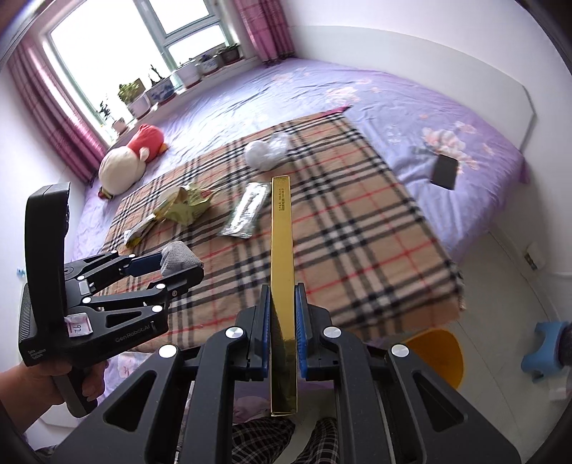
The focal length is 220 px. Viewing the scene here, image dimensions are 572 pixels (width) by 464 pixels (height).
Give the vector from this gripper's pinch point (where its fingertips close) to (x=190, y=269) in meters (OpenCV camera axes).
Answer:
(-0.081, -0.007, 0.043)

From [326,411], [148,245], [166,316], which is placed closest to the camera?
[166,316]

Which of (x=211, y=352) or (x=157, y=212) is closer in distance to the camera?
(x=211, y=352)

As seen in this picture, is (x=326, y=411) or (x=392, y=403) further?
(x=326, y=411)

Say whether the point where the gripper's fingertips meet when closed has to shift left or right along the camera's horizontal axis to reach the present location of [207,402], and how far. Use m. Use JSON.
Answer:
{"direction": "left", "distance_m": 0.023}

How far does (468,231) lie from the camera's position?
40.8 cm

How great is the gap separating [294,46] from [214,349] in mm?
2076

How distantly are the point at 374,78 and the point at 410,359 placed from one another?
4.256 ft

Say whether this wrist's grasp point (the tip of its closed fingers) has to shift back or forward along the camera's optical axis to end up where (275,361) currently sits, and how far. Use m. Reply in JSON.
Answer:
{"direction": "back", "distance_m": 0.037}

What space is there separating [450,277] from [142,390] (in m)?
0.236

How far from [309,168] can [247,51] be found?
71.76 inches

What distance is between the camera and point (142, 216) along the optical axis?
1.222ft

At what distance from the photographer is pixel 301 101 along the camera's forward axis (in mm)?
971

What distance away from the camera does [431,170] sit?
21.27 inches

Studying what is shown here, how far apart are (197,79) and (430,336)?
83.92 inches

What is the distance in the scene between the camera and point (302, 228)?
244 mm

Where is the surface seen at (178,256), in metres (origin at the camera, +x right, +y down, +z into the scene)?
(-0.096, 0.019, 0.180)

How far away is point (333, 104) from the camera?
34.38 inches

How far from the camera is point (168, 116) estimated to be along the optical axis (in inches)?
55.94

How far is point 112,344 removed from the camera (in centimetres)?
8.6

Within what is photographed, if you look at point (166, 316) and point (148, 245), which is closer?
point (166, 316)

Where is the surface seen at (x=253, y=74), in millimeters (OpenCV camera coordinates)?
(-260, -1292, 1417)

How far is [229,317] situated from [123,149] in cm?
126.8

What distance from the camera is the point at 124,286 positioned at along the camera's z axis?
0.917 ft

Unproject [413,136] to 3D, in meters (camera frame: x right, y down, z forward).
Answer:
(0.455, -0.349, 0.629)

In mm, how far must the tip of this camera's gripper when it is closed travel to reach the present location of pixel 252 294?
95

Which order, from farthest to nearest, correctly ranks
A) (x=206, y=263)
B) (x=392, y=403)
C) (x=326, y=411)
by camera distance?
(x=326, y=411) → (x=206, y=263) → (x=392, y=403)
